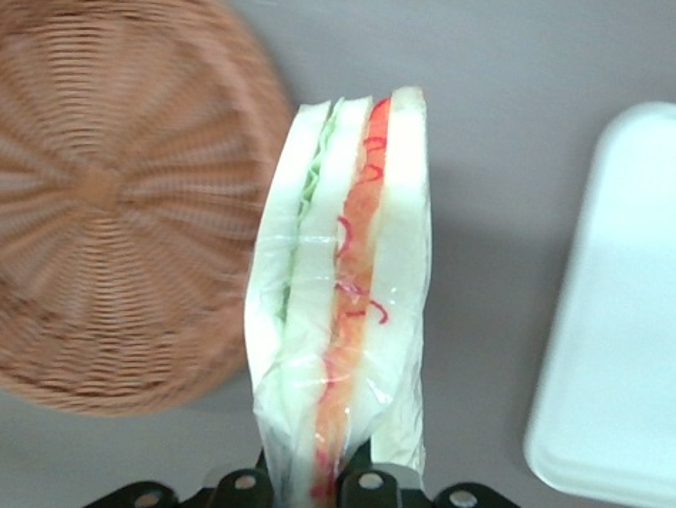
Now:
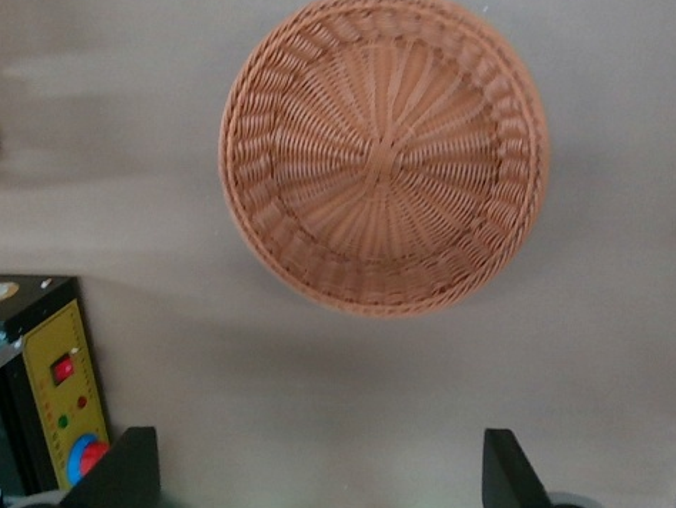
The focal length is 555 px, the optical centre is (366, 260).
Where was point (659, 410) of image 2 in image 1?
out of view
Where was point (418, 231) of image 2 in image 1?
[146, 296]
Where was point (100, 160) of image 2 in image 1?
out of view
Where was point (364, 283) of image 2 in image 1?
[58, 355]
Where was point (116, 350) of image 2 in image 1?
out of view
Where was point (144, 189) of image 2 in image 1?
out of view
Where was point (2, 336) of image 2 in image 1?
out of view
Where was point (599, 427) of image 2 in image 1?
out of view
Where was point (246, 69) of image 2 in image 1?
out of view
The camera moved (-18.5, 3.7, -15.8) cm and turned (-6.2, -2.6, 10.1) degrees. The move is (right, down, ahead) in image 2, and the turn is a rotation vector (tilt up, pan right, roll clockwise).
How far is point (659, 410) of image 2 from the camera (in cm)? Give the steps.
Same point in image 1: out of view, so can't triangulate
Estimated depth ≈ 61.1 cm
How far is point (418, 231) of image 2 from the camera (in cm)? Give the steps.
Same point in image 1: (146, 296)
Lens distortion: small
Corrected for the turn = (146, 296) rotated by (6.2, 2.6, -10.1) degrees = (180, 271)
Disparity in x = 180 − 418 = -238 px
Pixels from centre = 180 − 366 = -186 px
Depth = (focal length × move right − pixels from centre × move ahead) ÷ disparity = (555 × (-18.5) − (-186) × (-15.8)) ÷ (-238) = (-10267.5 − 2938.8) ÷ (-238) = -13206.3 ÷ (-238) = 55.5 cm
